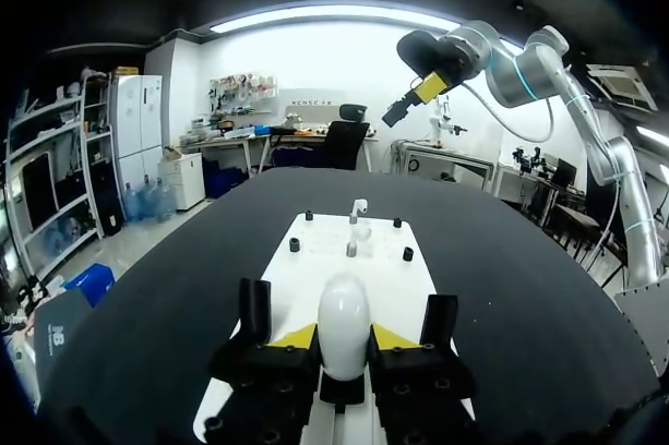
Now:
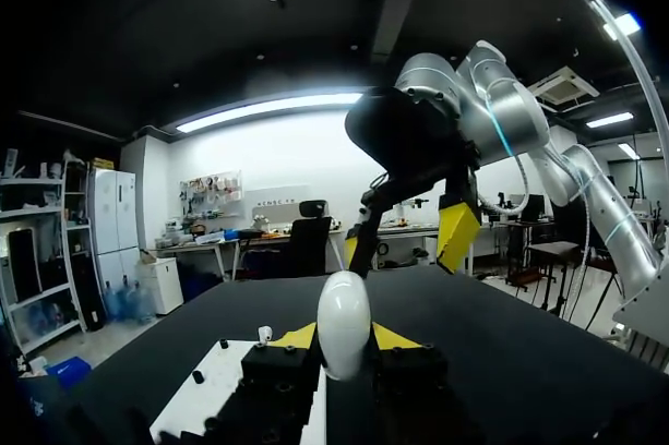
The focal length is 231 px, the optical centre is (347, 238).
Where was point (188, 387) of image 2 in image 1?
[282, 258]
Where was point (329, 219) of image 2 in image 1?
[366, 126]
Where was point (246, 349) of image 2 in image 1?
[332, 223]
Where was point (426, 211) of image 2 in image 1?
[463, 139]
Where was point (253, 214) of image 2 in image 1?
[287, 112]
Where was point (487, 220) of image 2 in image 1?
[518, 168]
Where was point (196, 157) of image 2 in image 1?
[230, 56]
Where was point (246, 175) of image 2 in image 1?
[281, 75]
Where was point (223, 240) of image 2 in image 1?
[253, 135]
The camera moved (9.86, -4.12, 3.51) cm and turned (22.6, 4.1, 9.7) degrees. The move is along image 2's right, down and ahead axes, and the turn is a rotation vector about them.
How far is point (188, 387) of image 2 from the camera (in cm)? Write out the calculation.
Same point in image 1: (282, 258)
Lens distortion: too large to triangulate
Estimated depth ≈ 16.1 cm
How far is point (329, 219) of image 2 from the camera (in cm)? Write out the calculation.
Same point in image 1: (366, 126)
Lens distortion: too large to triangulate
Estimated depth ≈ 212.9 cm
